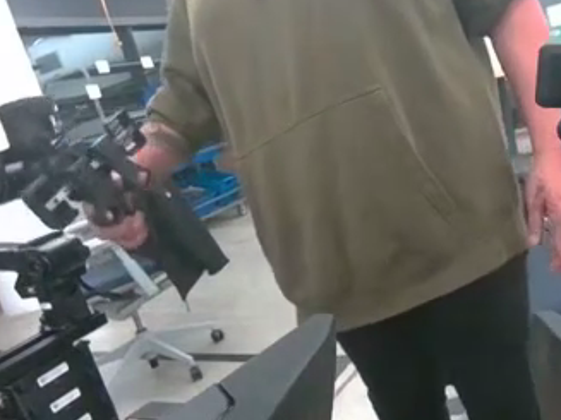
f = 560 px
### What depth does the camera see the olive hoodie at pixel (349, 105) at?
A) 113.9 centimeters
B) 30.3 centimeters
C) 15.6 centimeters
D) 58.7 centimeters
D) 58.7 centimeters

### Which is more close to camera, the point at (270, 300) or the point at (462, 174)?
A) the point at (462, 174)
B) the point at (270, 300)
A) the point at (462, 174)

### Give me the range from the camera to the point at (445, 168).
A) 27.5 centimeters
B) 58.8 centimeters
B) 58.8 centimeters

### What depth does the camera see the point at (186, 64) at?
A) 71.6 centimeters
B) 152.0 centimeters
A) 71.6 centimeters

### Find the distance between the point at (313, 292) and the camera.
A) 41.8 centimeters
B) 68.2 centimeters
B) 68.2 centimeters

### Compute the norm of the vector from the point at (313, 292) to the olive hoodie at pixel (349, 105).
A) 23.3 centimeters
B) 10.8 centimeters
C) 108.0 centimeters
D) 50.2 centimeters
A) 23.3 centimeters

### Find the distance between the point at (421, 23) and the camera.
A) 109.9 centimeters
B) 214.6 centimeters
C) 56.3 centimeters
C) 56.3 centimeters

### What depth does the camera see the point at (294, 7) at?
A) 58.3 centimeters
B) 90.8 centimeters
A) 58.3 centimeters

